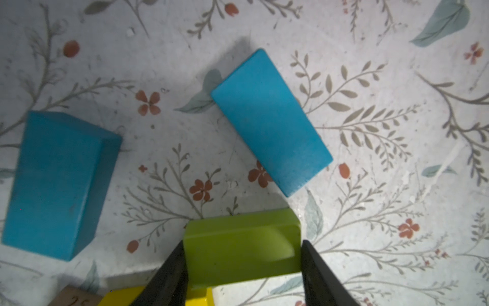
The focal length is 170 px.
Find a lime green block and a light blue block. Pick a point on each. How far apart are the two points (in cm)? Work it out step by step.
Lime green block: at (247, 246), depth ≈ 8.6 cm
Light blue block: at (253, 97), depth ≈ 7.5 cm
Offset in the image plane ≈ 6.7 cm
Depth offset = 8.6 − 7.5 = 1.1 cm
Total distance = √(offset in the image plane² + depth offset²) = √(6.7² + 1.1²) = 6.8 cm
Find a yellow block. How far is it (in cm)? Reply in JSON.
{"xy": [116, 294], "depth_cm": 9.7}
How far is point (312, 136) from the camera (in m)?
0.080
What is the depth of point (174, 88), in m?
0.085
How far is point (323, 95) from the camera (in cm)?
9.2
